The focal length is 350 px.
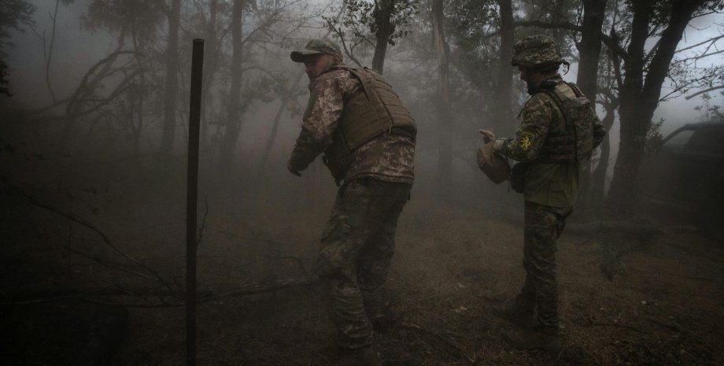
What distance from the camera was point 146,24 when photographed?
9.66 meters

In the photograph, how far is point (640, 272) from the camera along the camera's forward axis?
4.56m

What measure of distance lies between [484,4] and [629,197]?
16.1 feet

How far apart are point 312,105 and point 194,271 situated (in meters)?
1.32

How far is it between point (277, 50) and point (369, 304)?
15.7 meters

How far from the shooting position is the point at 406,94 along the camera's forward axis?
599 inches

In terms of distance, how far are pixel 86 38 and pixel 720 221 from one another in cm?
2234

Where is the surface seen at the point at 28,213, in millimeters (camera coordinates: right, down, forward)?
(-5076, 467, 5348)

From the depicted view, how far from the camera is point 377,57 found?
446 cm

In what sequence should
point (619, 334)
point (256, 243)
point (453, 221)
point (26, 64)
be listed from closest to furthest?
point (619, 334) → point (256, 243) → point (453, 221) → point (26, 64)

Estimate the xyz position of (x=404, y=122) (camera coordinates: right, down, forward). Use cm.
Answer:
(32, -45, 260)

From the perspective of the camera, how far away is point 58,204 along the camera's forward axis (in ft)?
19.6

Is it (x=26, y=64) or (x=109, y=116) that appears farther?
(x=26, y=64)

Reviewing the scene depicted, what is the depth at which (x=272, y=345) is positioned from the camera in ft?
8.98

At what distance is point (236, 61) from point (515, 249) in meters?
8.91

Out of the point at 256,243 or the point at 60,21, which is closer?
the point at 256,243

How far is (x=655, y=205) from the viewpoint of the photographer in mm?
7527

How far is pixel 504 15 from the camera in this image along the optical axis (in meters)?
7.83

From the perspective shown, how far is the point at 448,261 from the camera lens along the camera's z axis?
190 inches

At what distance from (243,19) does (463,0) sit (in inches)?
251

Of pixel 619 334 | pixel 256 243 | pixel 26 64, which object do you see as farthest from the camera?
pixel 26 64

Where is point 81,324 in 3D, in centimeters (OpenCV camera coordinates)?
(-206, 104, 258)

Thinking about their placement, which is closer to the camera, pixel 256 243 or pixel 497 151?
pixel 497 151
